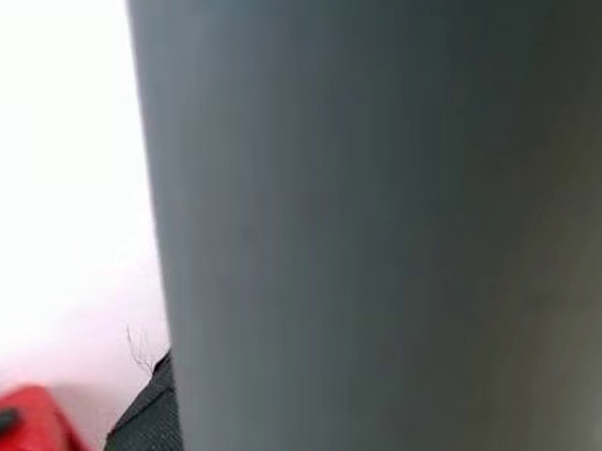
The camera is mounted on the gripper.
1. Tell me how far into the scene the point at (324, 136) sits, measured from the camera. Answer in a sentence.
It's roughly 4.8 centimetres from the lens.
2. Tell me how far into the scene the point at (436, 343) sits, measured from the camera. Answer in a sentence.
It's roughly 5.1 centimetres from the lens.
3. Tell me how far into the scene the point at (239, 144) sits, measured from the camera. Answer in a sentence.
It's roughly 5.1 centimetres from the lens.
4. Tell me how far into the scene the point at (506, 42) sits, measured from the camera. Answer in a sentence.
It's roughly 4.4 centimetres from the lens.
